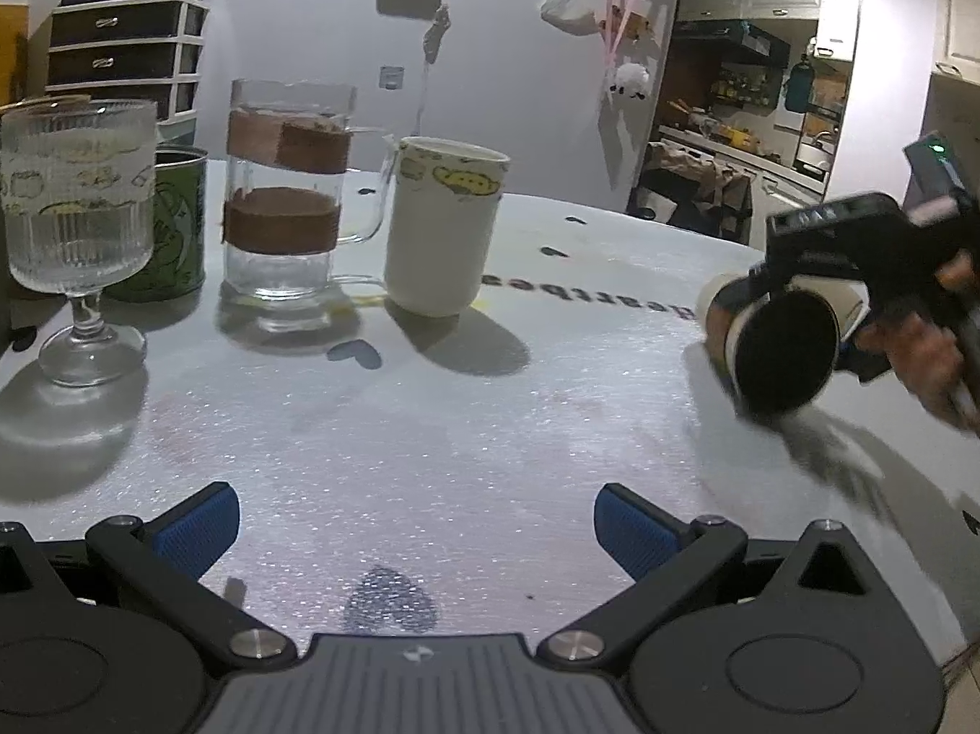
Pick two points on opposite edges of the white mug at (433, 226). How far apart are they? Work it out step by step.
Physical span ≈ 5.9 cm
Opposite edges: (391, 217), (490, 239)
Span in pixels = √((490 − 391)² + (239 − 217)²) = 101 px
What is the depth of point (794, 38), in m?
1.971
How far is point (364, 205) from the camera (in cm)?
54.2
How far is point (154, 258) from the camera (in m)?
0.286
